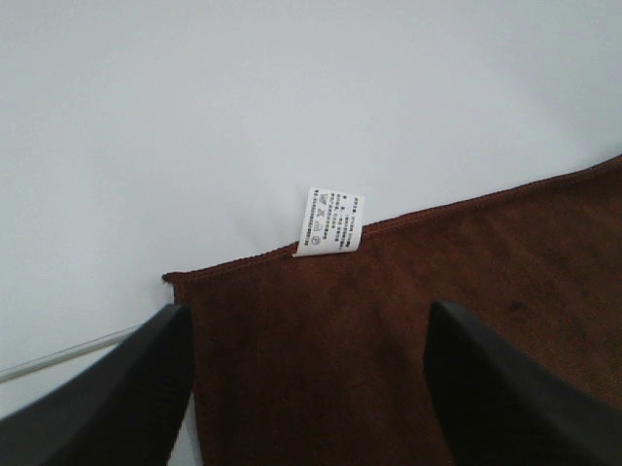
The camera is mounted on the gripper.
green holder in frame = No
the towel near (x=389, y=321) offset left or right of the gripper (inches; count right as positive) = 1.3
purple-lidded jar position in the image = No purple-lidded jar in this image
